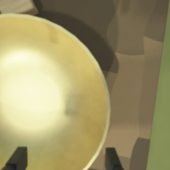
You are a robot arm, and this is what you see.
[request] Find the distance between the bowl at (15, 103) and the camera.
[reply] 25.6 cm
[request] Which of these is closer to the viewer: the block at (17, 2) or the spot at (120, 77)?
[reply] The block at (17, 2)
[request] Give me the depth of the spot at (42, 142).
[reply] 25.6 cm
